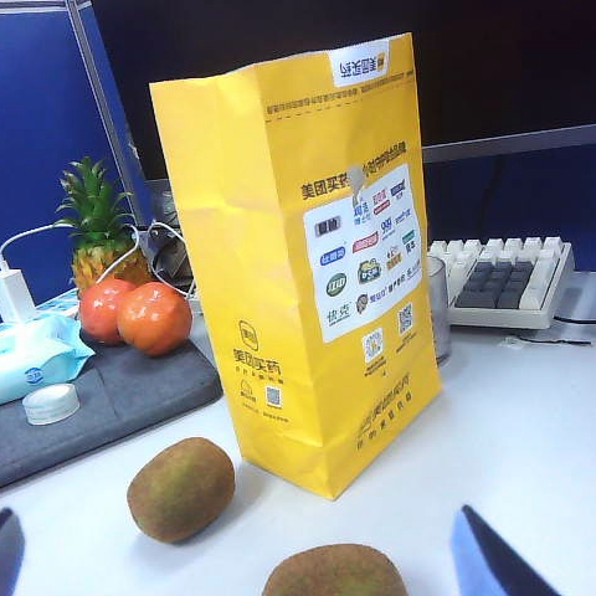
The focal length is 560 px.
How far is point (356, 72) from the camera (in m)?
0.317
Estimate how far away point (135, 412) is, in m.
0.510
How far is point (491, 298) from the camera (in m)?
0.532
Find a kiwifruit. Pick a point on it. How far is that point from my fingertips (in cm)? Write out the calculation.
Where the fingertips would meet: at (237, 516), depth ≈ 9.6 cm
Kiwifruit: at (335, 573), depth ≈ 26.6 cm
Ahead = object depth - fingertip depth = 26.6 - 9.6 = 17.0 cm
Right of the fingertips ≈ 3.0 cm
Down from the fingertips ≈ 9.3 cm
Distance = √(ahead² + right² + down²) = √(17.0² + 3.0² + 9.3²) = 19.6 cm
